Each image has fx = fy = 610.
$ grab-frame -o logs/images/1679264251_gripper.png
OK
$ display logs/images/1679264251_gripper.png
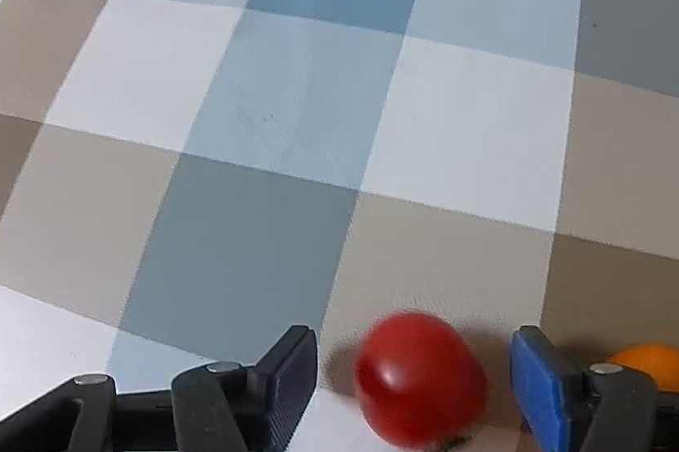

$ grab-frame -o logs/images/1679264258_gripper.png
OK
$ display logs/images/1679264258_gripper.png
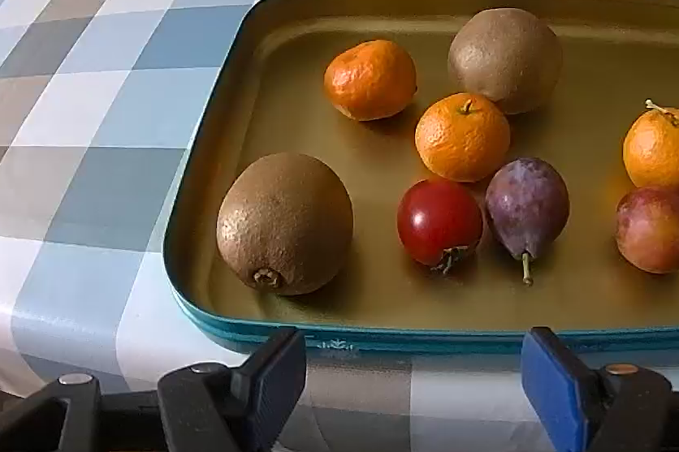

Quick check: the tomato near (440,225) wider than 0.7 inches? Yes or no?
yes

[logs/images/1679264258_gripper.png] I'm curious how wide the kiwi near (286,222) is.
Somewhere near 2.1 inches.

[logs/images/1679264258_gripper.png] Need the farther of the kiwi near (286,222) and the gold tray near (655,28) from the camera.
That would be the gold tray.

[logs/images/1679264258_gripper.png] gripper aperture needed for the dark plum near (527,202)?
Around 1.4 inches, I'd say.

